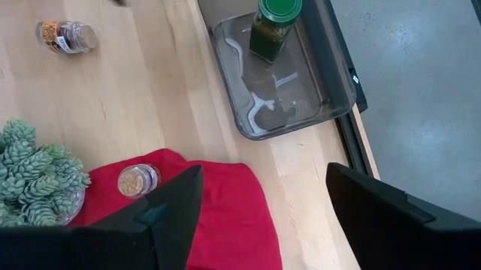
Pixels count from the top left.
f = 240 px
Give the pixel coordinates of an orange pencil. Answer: No orange pencil in this image.
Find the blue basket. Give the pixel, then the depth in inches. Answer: Not found.
